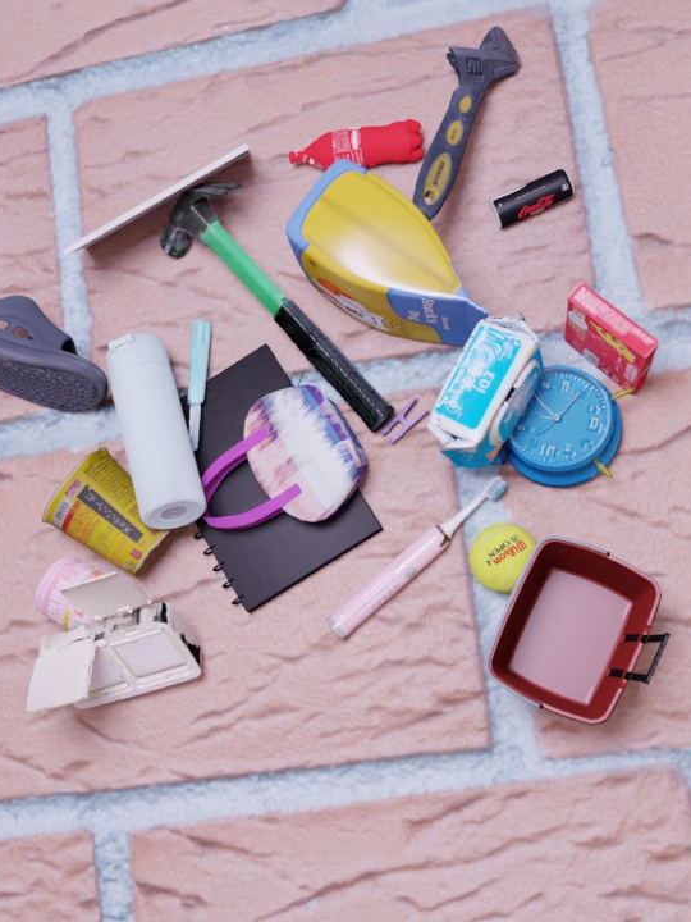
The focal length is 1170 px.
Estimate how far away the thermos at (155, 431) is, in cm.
118.0
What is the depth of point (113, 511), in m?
1.15
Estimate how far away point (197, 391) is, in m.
1.21
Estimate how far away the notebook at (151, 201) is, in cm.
122.6
